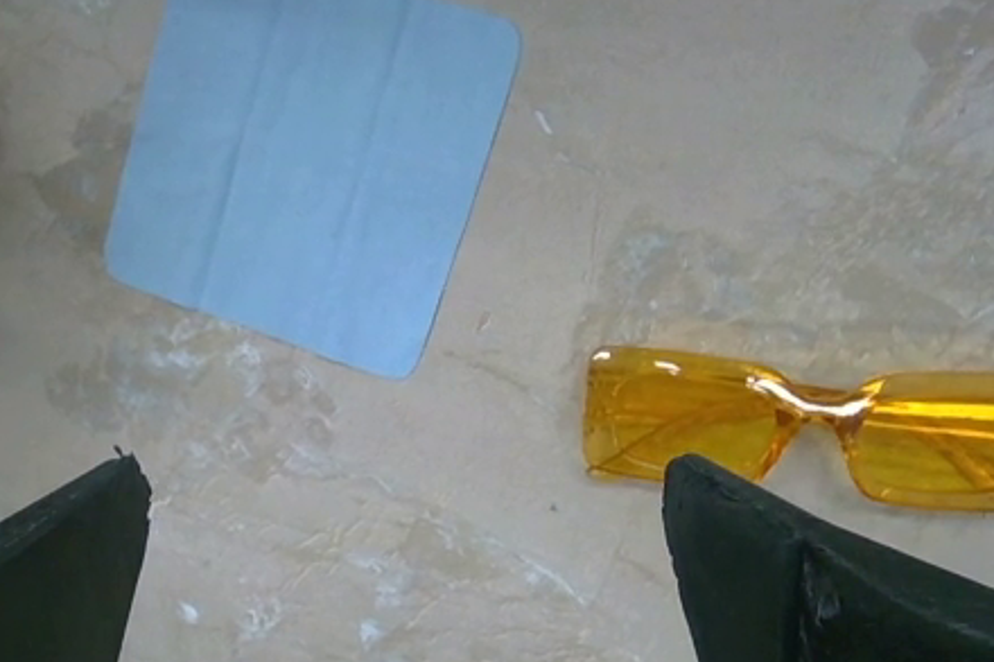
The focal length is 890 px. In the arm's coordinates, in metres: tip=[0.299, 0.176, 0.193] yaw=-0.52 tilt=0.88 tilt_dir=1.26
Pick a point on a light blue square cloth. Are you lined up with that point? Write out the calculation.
Light blue square cloth: pixel (312, 154)
Spot straight below the gripper: (518, 400)
Error right in the image ≈ -0.076 m
Error up in the image ≈ 0.093 m
Image right, in the arm's axes = (cos(yaw), sin(yaw)) = (cos(-0.52), sin(-0.52)) = (0.868, -0.497)
Image up, in the arm's axes = (-sin(yaw), cos(yaw)) = (0.497, 0.868)
Move = error right · image right + error up · image up = -0.076 · (0.868, -0.497) + 0.093 · (0.497, 0.868) = (-0.020, 0.118) m
New position = tip + move = (0.299, 0.176) + (-0.020, 0.118) = (0.279, 0.294) m
Length of the move = √((-0.020)² + 0.118²) = 0.120 m
Lined up (within 0.02 m)? 0.120 ≥ 0.02, so no
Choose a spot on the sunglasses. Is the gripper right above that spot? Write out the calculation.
Sunglasses: pixel (958, 443)
Spot straight below the gripper: (518, 400)
Error right in the image ≈ 0.139 m
Error up in the image ≈ -0.011 m
Image right, in the arm's axes = (cos(yaw), sin(yaw)) = (cos(-0.52), sin(-0.52)) = (0.868, -0.497)
Image up, in the arm's axes = (-sin(yaw), cos(yaw)) = (0.497, 0.868)
Move = error right · image right + error up · image up = 0.139 · (0.868, -0.497) + (-0.011) · (0.497, 0.868) = (0.115, -0.079) m
New position = tip + move = (0.299, 0.176) + (0.115, -0.079) = (0.414, 0.097) m
Length of the move = √(0.115² + (-0.079)²) = 0.140 m
Lined up (within 0.02 m)? 0.140 ≥ 0.02, so no
